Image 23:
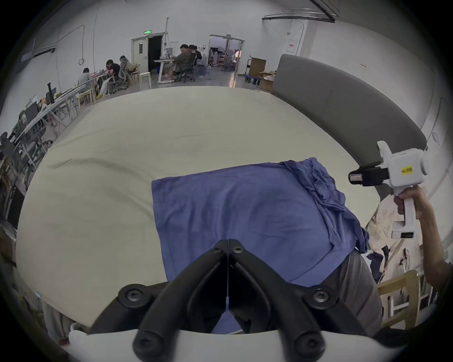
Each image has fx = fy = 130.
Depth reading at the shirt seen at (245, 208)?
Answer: 29.7 centimeters
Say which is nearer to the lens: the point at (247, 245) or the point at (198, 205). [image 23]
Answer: the point at (247, 245)
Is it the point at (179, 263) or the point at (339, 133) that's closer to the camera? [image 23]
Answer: the point at (179, 263)
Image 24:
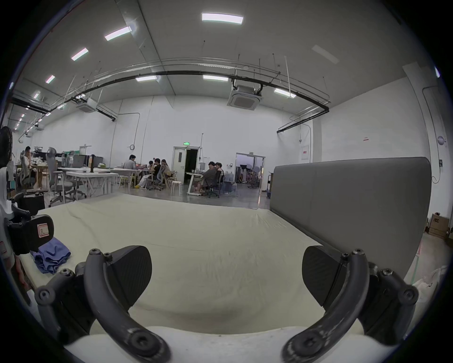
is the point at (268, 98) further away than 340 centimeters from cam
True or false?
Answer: true
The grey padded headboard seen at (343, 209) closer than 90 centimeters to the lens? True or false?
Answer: true
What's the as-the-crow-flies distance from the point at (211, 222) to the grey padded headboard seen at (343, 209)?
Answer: 85.6 centimeters
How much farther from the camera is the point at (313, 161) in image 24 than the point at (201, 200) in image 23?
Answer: 626.6 centimeters
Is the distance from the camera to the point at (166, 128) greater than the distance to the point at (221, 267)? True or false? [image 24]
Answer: true
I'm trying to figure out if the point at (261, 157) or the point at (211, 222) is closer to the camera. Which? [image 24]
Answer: the point at (211, 222)
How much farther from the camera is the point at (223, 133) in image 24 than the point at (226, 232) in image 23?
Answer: 688.9 centimeters
